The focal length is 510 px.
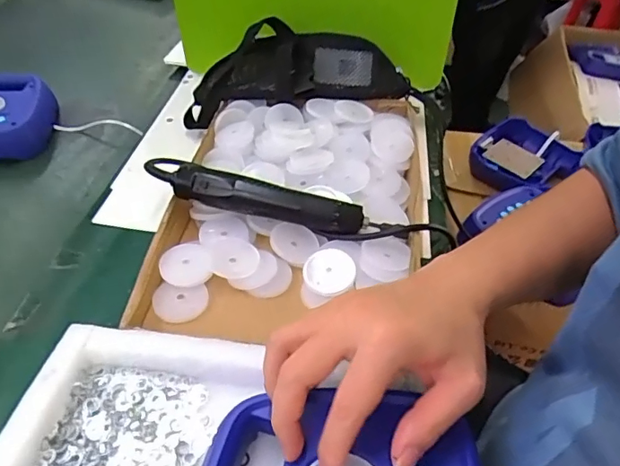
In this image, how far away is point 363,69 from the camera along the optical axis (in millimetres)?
683

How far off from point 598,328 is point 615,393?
0.116 feet

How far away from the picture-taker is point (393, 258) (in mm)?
508

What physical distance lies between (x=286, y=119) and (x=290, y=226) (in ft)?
0.599

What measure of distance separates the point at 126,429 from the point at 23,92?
0.525 m

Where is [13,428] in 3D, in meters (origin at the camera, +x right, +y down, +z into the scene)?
(-0.206, 0.136, 0.352)

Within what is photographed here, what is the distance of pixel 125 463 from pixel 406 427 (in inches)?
7.83

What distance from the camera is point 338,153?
616 millimetres

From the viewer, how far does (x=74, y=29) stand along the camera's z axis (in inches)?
43.23

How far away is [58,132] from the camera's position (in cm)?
69.2

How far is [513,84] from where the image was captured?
5.301 feet

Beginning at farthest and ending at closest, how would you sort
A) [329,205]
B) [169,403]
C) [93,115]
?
[93,115] > [329,205] > [169,403]

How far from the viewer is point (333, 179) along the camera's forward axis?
58.4 cm

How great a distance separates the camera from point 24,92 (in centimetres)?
68.1

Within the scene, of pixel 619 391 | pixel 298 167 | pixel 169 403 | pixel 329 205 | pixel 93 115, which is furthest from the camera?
pixel 93 115

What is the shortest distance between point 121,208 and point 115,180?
0.051 metres

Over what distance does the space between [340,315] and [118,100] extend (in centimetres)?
64.6

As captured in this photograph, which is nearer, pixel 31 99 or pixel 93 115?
pixel 31 99

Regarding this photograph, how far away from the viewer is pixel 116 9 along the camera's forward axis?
1060mm

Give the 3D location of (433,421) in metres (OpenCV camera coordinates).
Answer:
(0.071, 0.108, 0.291)

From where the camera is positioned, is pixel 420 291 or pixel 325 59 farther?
pixel 325 59

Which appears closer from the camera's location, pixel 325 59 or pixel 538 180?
pixel 325 59

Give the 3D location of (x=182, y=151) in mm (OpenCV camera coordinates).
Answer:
(-170, -109, 674)
